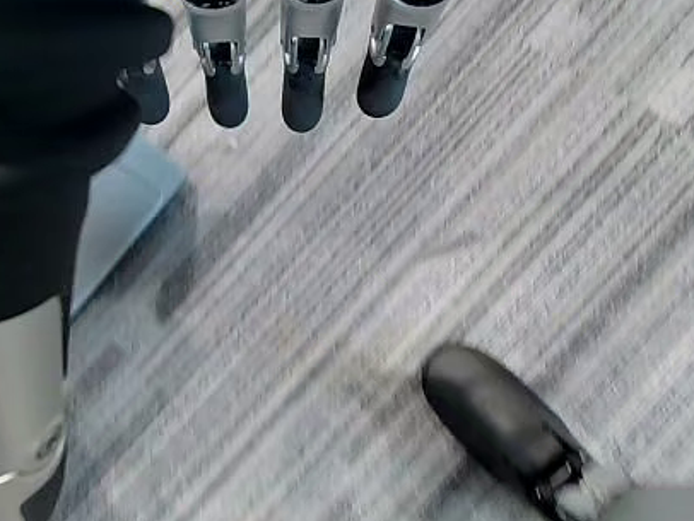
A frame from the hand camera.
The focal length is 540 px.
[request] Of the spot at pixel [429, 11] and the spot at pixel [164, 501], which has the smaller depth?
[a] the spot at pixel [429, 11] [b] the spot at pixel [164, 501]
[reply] a
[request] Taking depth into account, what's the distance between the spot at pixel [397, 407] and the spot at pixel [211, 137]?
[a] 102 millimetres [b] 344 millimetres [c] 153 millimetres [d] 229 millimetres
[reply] b
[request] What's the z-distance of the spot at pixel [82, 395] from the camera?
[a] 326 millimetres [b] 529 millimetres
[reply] b
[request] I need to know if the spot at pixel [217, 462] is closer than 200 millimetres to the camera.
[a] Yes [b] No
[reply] b
